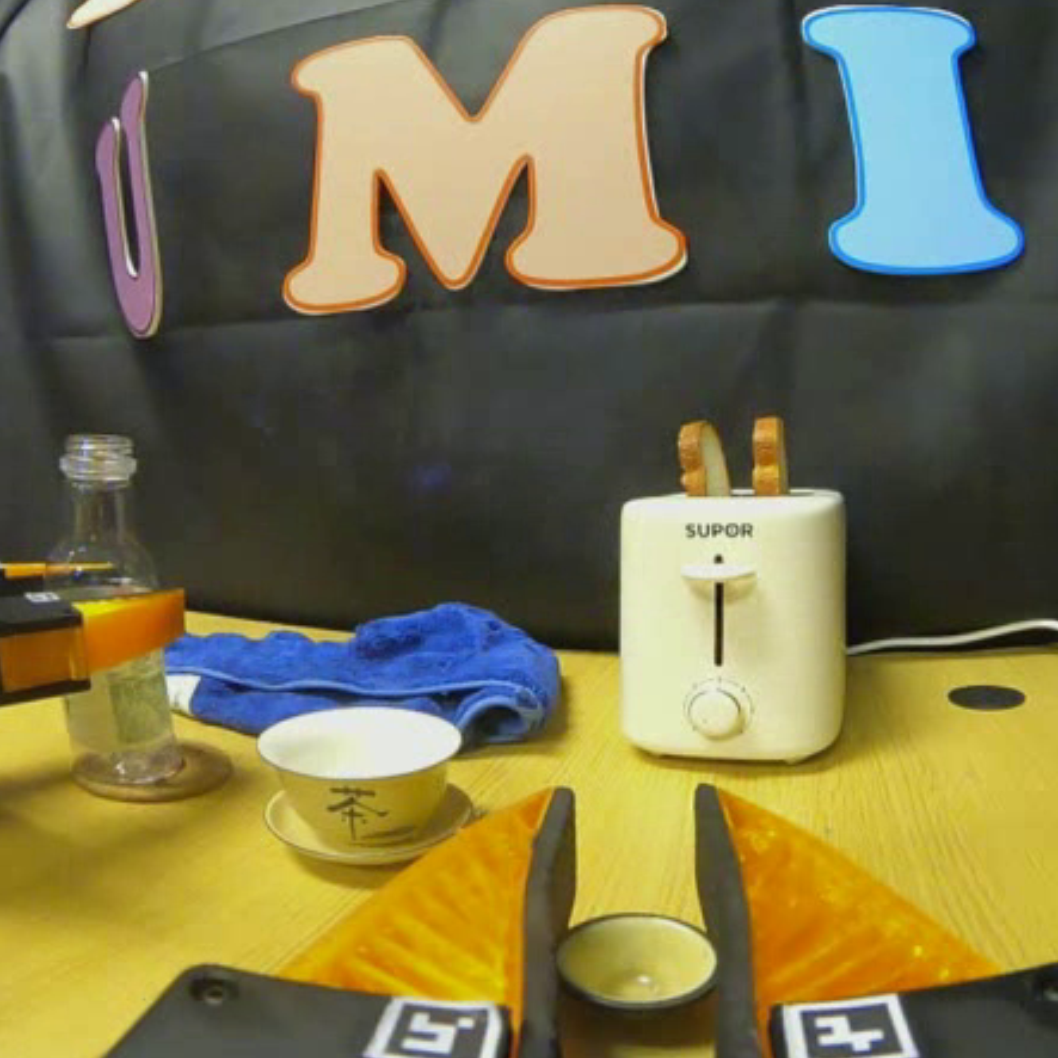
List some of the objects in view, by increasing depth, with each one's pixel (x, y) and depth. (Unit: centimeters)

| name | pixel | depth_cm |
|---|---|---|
| white toaster | [732, 629] | 39.5 |
| blue towel | [464, 665] | 46.5 |
| colorful letter cutout | [923, 206] | 56.7 |
| colorful letter cutout | [564, 115] | 61.1 |
| colorful letter cutout | [122, 163] | 65.2 |

